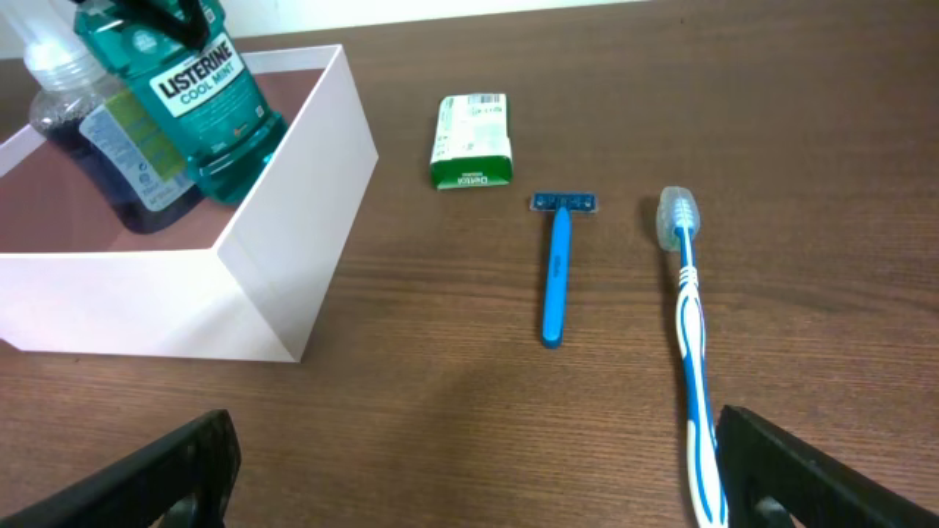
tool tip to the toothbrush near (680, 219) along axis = 18.4 centimeters
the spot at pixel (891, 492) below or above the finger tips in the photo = below
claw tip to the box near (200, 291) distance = 17.3 centimeters
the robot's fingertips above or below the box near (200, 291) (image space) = below
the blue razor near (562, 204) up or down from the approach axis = down
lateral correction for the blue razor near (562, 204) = right
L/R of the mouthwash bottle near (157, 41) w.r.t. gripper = left
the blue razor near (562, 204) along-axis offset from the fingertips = 22.5 centimeters
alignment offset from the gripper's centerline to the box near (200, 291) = 12.2 centimeters left / 3.1 centimeters down
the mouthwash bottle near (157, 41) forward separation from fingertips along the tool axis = 21.4 centimeters
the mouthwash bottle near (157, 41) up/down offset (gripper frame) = 7.4 centimeters up
